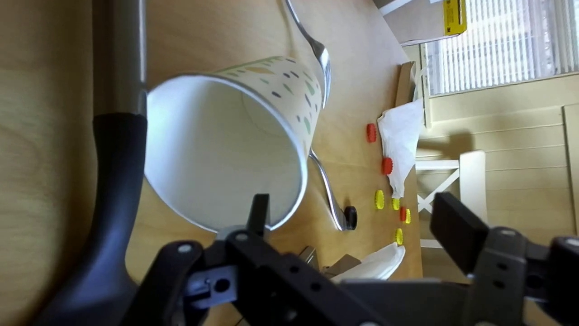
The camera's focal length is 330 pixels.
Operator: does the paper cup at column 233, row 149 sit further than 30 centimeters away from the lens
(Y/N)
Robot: N.
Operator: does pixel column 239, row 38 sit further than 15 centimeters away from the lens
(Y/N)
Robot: Y.
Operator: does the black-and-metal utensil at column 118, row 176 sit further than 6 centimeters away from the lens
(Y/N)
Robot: Y.
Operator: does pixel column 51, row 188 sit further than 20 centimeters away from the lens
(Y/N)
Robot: N.
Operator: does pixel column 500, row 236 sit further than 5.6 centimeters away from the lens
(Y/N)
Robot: Y.
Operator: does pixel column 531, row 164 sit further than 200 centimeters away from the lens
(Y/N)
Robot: N.
